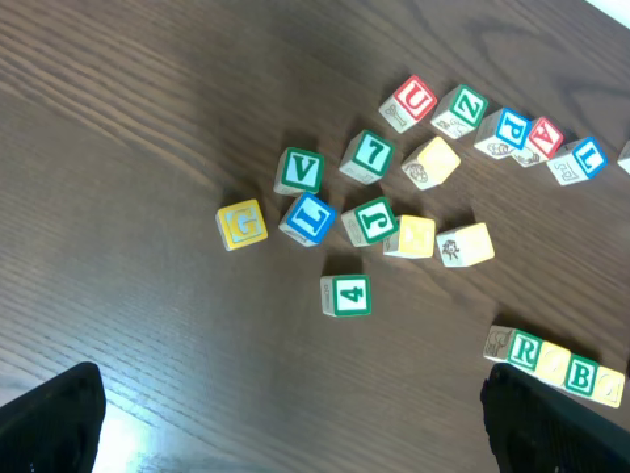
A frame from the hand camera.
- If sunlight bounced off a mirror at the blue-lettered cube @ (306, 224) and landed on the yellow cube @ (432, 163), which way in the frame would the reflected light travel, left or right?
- right
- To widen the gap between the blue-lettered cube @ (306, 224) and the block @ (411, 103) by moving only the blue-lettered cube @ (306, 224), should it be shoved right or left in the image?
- left
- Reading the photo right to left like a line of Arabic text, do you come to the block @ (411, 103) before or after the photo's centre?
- before
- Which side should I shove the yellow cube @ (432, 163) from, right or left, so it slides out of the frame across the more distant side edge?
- right
